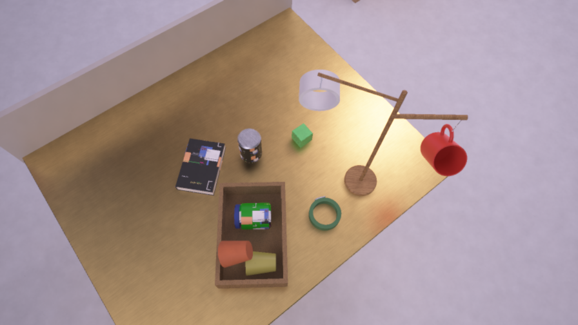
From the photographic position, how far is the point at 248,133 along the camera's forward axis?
123.1 cm

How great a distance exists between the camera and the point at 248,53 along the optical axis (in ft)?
4.93

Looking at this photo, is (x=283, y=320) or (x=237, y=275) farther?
(x=283, y=320)

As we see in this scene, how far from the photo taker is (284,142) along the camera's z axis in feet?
4.41

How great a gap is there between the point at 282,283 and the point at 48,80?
199.6 cm

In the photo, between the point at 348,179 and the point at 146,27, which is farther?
the point at 146,27

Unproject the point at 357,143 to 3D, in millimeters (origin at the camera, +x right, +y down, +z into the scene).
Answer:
(234, -65, 1349)

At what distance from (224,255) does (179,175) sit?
13.04 inches

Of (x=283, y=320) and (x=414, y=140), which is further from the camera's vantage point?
(x=283, y=320)

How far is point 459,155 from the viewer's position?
3.322ft

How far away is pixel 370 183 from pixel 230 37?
77.4 centimetres

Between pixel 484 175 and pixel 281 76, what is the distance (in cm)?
130.0

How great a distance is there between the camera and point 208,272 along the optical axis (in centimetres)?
115.8

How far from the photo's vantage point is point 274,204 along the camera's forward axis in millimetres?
1247

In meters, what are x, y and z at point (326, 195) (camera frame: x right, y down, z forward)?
(0.122, 0.105, 1.268)

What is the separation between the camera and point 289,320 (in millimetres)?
1766

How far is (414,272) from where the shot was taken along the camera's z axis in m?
1.87
